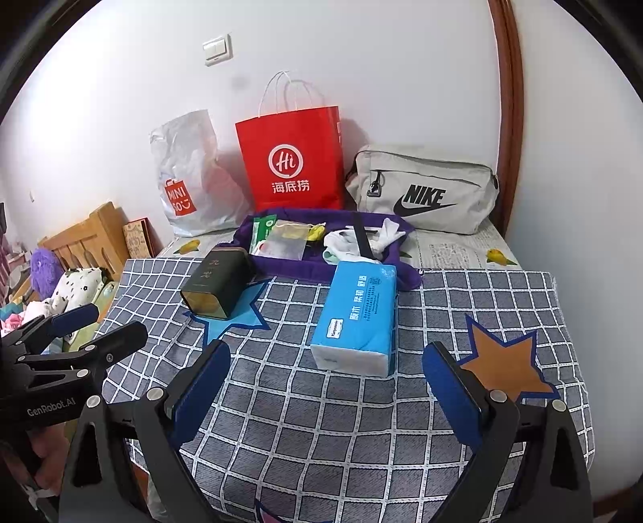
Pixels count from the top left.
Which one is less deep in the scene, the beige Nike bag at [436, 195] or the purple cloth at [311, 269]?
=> The purple cloth.
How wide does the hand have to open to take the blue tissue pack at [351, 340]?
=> 0.086 meters.
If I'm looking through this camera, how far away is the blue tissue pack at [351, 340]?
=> 0.261 meters.
